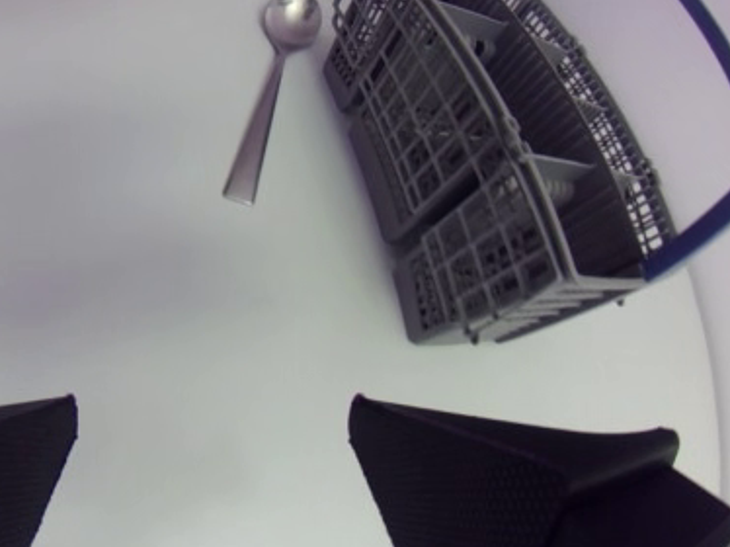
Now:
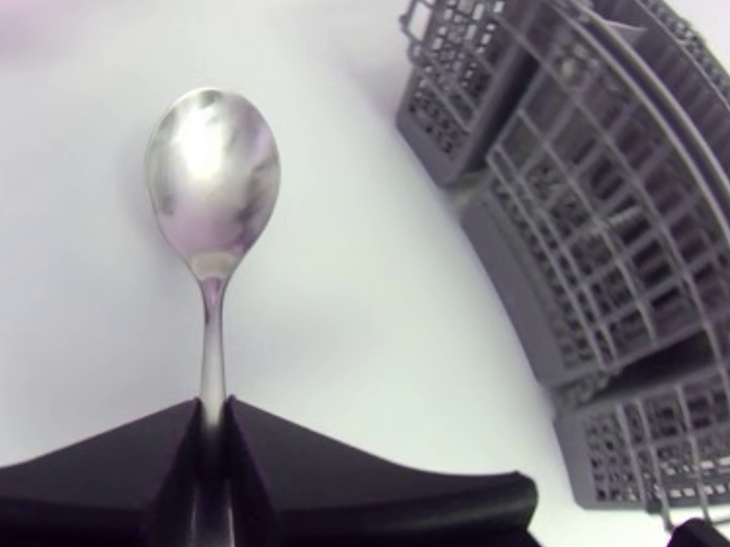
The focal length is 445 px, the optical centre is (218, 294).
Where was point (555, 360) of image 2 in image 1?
[393, 219]
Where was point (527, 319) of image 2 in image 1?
[379, 195]
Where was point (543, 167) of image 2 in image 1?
[392, 89]
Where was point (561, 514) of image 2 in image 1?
[393, 342]
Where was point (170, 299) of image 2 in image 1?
[148, 127]
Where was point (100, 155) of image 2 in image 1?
[126, 44]
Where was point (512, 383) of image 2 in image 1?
[363, 237]
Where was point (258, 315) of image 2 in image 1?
[200, 147]
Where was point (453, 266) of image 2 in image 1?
[337, 159]
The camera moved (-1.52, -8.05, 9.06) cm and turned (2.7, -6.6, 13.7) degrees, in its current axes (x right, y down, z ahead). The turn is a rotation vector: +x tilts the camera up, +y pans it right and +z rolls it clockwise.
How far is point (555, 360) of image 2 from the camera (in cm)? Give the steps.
Match in image 1: (393, 219)
Lens distortion: too large to triangulate
Estimated depth ≈ 13.1 cm
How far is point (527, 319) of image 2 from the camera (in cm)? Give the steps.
Match in image 1: (379, 195)
Lens distortion: too large to triangulate
Estimated depth ≈ 14.4 cm
